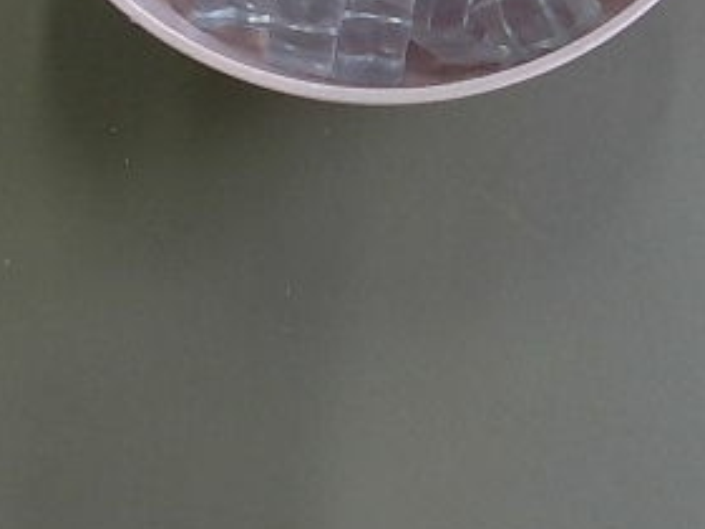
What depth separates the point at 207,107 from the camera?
0.375 meters

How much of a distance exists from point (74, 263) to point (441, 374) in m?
0.122

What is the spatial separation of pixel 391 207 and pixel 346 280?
0.027 meters

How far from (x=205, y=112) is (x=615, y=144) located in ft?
0.435

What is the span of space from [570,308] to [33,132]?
0.593 feet

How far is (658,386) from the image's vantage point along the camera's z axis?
0.367m

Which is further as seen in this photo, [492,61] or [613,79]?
[613,79]

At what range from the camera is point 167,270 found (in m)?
0.372

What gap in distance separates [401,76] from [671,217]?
103 mm

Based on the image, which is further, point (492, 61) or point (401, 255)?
point (401, 255)

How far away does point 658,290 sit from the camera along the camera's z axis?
369 mm

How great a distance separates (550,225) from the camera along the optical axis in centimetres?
37.1

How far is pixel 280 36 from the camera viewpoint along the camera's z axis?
1.081 feet

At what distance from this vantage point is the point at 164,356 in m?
0.371

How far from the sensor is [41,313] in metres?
0.373

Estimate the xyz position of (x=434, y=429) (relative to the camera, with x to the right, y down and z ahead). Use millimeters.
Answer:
(25, 51, 368)

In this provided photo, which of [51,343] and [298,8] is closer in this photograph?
[298,8]

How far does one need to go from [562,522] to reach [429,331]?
2.76 inches

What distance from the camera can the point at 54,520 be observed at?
14.55 inches

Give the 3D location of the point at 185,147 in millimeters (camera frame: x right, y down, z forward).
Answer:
(-54, -38, 374)

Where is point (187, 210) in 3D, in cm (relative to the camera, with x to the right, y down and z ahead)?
(-5.3, -1.7, 37.3)
